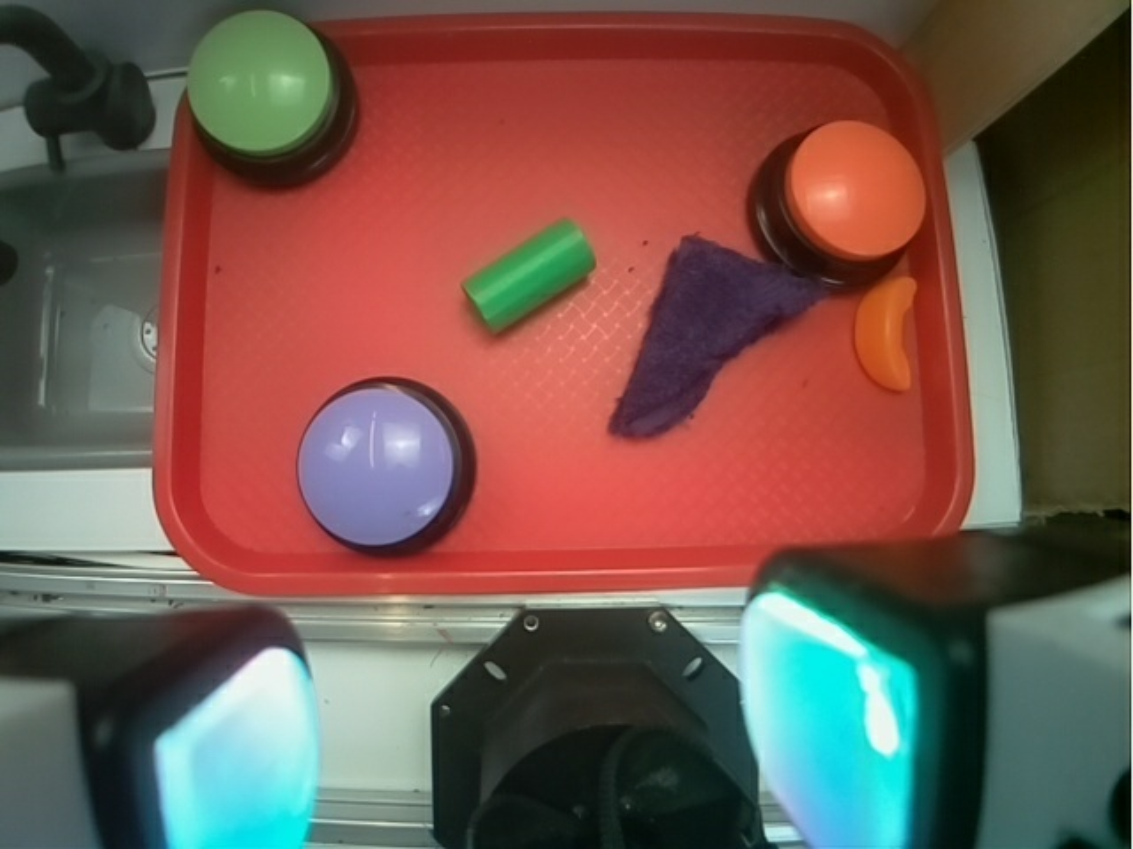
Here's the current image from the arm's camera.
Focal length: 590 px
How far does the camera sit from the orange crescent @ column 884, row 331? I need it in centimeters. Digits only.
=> 32.1
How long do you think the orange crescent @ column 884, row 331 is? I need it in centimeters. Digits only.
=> 6.2
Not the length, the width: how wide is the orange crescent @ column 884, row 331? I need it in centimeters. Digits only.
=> 2.9
